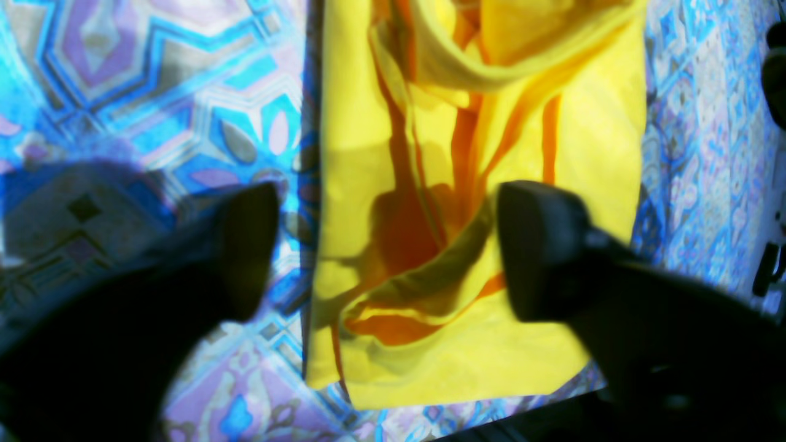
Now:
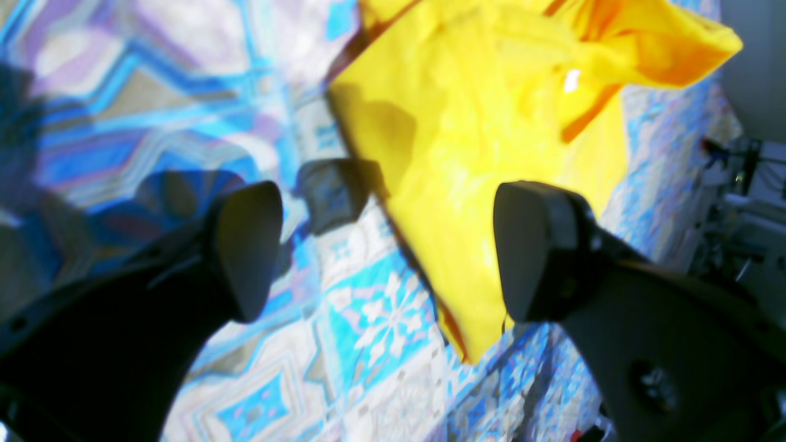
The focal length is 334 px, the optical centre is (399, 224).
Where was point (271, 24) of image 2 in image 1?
out of view
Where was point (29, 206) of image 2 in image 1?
[134, 178]
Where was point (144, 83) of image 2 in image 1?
[175, 50]
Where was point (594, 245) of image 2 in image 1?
on the gripper
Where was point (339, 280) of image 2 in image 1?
hidden
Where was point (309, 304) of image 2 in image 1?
hidden
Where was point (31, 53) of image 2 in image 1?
[87, 52]
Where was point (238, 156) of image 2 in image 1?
[273, 94]
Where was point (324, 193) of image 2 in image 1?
hidden
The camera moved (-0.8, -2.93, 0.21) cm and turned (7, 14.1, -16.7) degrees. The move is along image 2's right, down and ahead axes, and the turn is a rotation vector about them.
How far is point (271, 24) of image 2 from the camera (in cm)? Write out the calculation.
In image 1: out of view, so can't triangulate
Depth by eye ≈ 12.5 cm
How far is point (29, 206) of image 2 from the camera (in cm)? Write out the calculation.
In image 1: (134, 178)
Lens distortion: too large to triangulate
Depth by eye ≈ 9.5 cm
